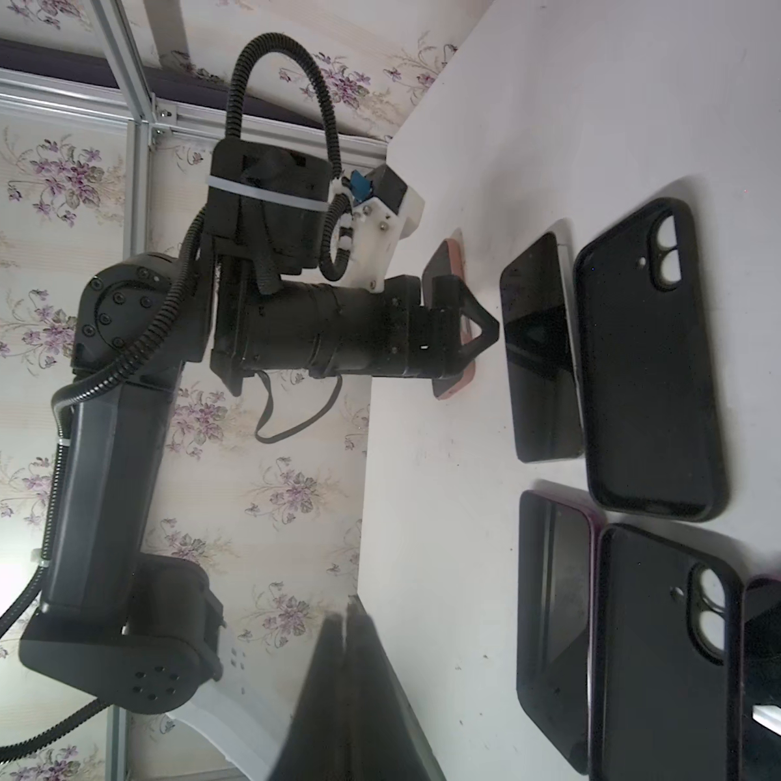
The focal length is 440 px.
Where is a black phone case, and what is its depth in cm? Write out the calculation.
Pixel: (648, 392)
Edge pixels: (625, 218), (661, 515)
Size in the image = sqrt((661 - 625)**2 + (515 - 218)**2) = 299 px
Actual size ~ 15.4 cm
Depth = focal length * actual size / size in the image = 440 * 15.4 / 299 = 22.7 cm
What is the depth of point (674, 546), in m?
0.210
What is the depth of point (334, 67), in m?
0.600
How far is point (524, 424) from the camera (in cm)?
32.6
